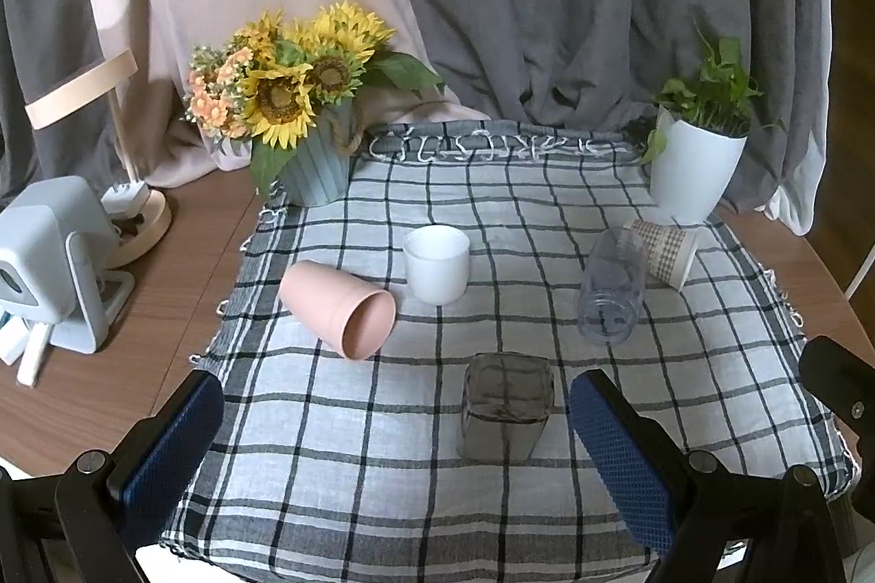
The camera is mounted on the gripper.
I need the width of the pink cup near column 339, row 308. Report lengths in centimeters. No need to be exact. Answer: Maybe 7 cm.
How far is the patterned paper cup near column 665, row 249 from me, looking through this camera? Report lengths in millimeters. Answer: It's 401 mm away.
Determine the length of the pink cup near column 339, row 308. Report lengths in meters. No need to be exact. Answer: About 0.12 m.
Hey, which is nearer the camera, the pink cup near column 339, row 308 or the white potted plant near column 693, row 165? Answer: The pink cup is closest.
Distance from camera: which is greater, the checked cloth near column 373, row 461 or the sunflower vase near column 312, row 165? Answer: The sunflower vase lies farther out.
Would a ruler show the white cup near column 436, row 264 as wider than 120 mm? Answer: no
